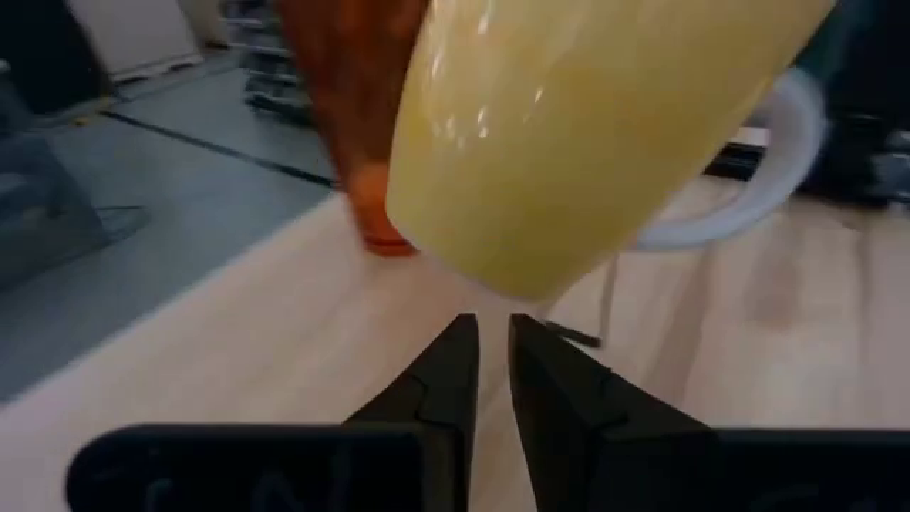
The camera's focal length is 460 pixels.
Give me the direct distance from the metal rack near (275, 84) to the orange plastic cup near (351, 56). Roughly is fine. Approx. 353 centimetres.
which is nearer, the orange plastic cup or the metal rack The orange plastic cup.
